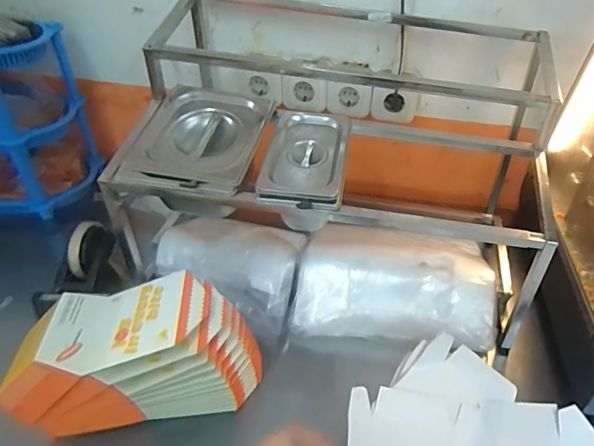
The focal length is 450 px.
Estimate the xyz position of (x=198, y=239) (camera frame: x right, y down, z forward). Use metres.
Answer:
(-0.146, 0.024, 0.742)

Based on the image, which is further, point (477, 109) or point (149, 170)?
point (477, 109)

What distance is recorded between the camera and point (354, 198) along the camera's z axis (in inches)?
37.82

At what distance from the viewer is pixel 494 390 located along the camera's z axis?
584 millimetres

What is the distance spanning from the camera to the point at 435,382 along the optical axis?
59.6 cm

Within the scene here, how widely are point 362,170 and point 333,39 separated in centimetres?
27.0

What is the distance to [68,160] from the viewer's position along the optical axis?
3.199 ft

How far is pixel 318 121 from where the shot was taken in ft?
2.14

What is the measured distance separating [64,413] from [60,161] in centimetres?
56.4

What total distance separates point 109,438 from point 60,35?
656 millimetres

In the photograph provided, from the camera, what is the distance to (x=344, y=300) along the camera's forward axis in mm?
698

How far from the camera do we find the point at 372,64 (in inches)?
31.15

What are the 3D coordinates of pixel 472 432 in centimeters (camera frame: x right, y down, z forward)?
(22.5, 26.6, 55.4)

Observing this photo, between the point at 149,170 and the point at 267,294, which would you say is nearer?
the point at 149,170

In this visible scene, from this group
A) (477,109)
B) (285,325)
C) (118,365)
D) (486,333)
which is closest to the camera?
(118,365)

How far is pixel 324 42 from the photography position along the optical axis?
2.604ft

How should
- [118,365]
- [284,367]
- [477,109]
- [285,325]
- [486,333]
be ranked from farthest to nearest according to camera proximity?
[284,367]
[477,109]
[285,325]
[486,333]
[118,365]

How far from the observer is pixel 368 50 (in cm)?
77.7

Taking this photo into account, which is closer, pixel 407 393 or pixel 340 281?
pixel 407 393

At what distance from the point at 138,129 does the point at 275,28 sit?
301 mm

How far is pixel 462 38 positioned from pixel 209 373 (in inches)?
25.60

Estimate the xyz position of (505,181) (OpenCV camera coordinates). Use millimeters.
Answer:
(437, -85, 871)

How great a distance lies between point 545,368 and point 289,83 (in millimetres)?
643
